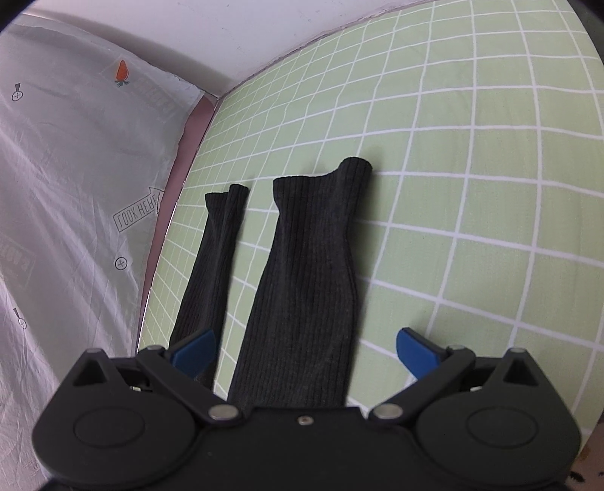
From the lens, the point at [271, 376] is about 21.0 centimeters away.
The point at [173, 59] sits 44.1 centimeters from the camera.
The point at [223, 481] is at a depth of 3.5 centimeters.
